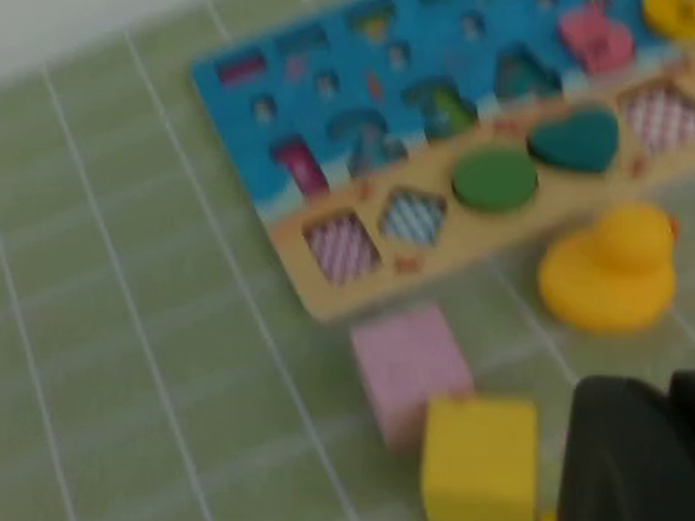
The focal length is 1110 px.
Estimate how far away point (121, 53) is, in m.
0.594
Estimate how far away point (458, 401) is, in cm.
37.5
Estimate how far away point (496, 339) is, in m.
0.427
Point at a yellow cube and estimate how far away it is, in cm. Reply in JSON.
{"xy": [481, 457], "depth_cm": 36.0}
